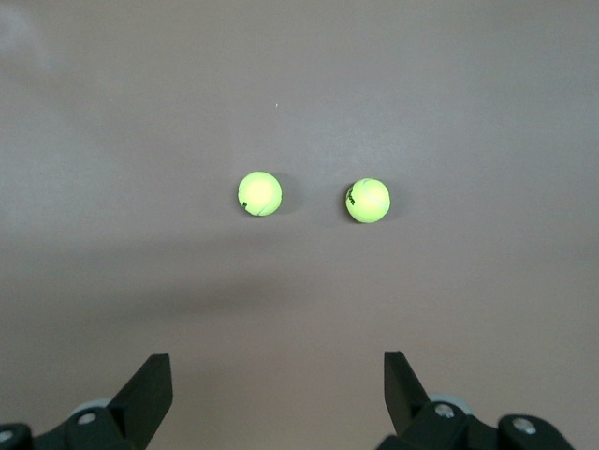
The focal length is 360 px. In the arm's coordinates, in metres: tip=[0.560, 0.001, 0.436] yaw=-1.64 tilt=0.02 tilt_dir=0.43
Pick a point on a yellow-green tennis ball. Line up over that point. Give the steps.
Yellow-green tennis ball: at (260, 194)
Spot straight below the gripper: (295, 236)
Offset right in the image: about -0.048 m
Offset up in the image: about 0.071 m
Image right, in the arm's axes = (cos(yaw), sin(yaw)) = (cos(-1.64), sin(-1.64)) = (-0.069, -0.998)
Image up, in the arm's axes = (-sin(yaw), cos(yaw)) = (0.998, -0.069)
Move = offset right * image right + offset up * image up = -0.048 * (-0.069, -0.998) + 0.071 * (0.998, -0.069) = (0.074, 0.043) m
New position = tip + move = (0.560, 0.001) + (0.074, 0.043) = (0.634, 0.044) m
Distance to move = sqrt(0.074^2 + 0.043^2) = 0.086 m
Lined up before moving (within 0.02 m)? 0.086 >= 0.02, so no
